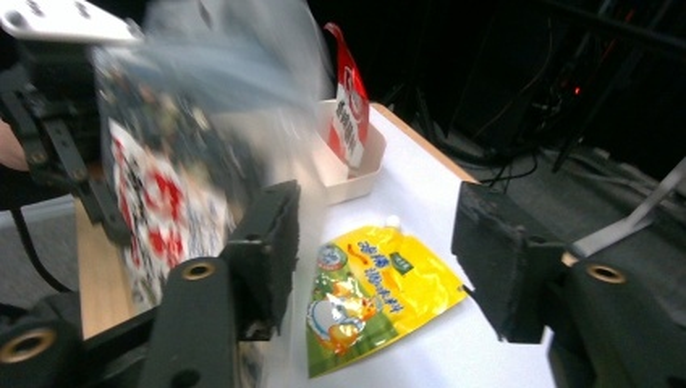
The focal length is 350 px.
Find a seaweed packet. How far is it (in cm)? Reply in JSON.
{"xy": [387, 286], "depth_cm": 39.8}
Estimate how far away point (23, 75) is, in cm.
21.1
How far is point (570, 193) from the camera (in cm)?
169.3
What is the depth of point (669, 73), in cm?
158.9
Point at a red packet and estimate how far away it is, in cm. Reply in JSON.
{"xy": [347, 141], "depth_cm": 48.1}
